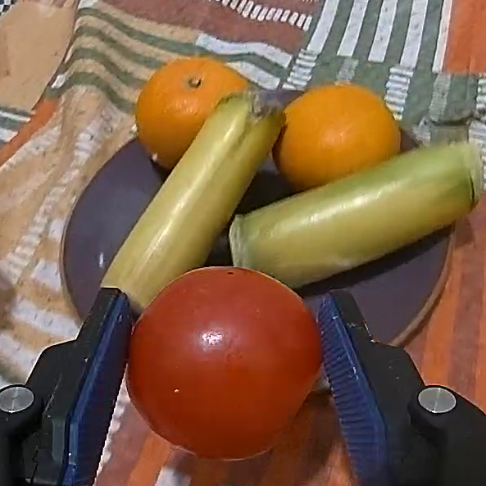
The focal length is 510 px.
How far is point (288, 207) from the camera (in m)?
0.21
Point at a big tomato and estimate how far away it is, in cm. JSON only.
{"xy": [224, 364], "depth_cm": 10.1}
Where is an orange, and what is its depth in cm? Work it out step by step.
Location: (183, 90)
Endpoints: (142, 143), (216, 61)
Size in the image = sqrt((216 - 142)**2 + (143 - 61)**2) = 110 px
Physical size ~ 6.0 cm
Distance = focal length * physical size / size in the image = 510 * 6.0 / 110 = 27.8 cm
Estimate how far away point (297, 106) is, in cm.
24.3
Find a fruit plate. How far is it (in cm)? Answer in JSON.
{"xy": [397, 287], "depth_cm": 20.2}
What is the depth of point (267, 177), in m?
0.27
